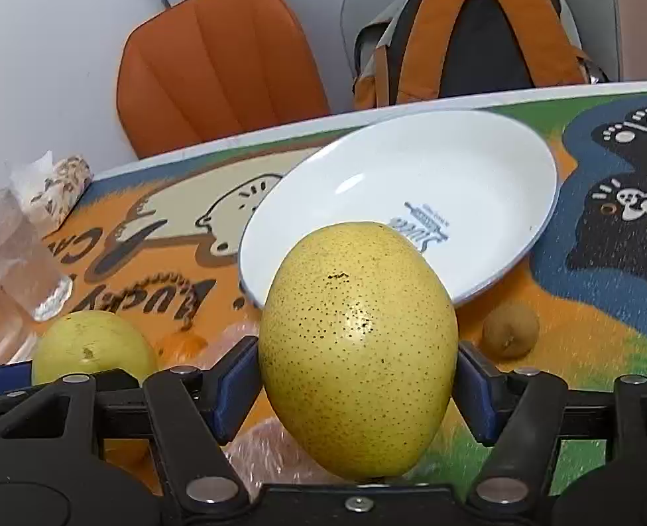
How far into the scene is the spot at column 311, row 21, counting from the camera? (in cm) Around 104 cm
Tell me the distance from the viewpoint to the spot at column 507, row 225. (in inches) Around 11 in
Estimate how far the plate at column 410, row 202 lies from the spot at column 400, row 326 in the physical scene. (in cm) Around 24 cm
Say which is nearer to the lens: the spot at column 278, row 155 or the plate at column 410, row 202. The plate at column 410, row 202
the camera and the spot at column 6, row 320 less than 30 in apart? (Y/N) Y
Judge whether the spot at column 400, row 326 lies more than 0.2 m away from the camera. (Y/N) N
